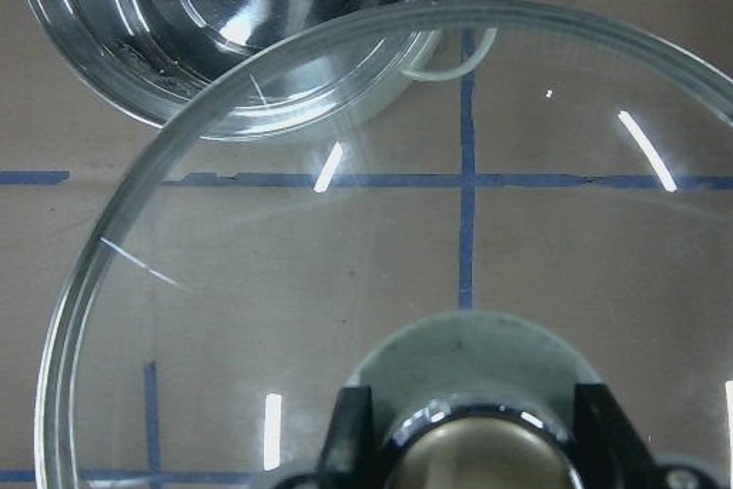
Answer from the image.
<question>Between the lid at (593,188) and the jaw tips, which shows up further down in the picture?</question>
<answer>The jaw tips</answer>
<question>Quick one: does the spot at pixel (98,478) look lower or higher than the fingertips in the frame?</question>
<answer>Lower</answer>
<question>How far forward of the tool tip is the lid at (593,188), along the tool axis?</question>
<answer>340 mm</answer>
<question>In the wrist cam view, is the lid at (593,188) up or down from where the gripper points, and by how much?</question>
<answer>16 mm up</answer>
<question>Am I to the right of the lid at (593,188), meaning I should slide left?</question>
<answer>No</answer>
